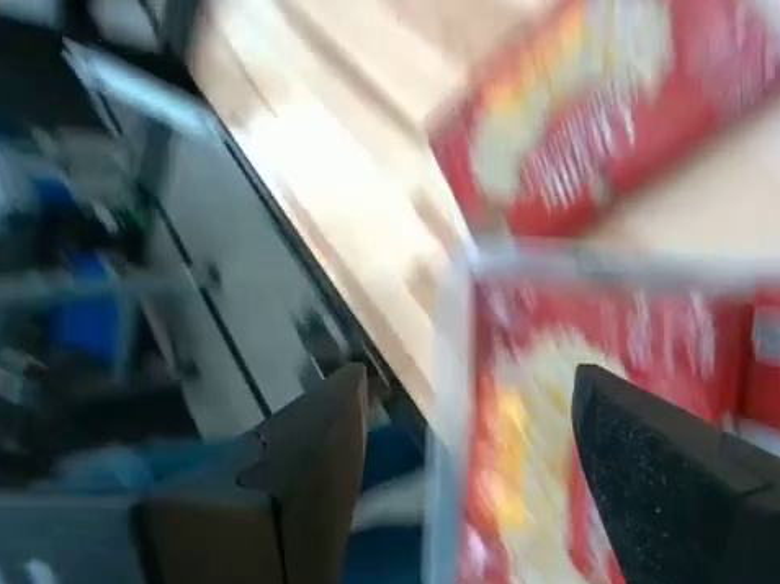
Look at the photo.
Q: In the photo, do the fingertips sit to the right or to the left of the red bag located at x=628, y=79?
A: Left.
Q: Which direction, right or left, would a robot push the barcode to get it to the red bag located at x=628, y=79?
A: Left.
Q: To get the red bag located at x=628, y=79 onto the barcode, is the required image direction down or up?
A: Down.
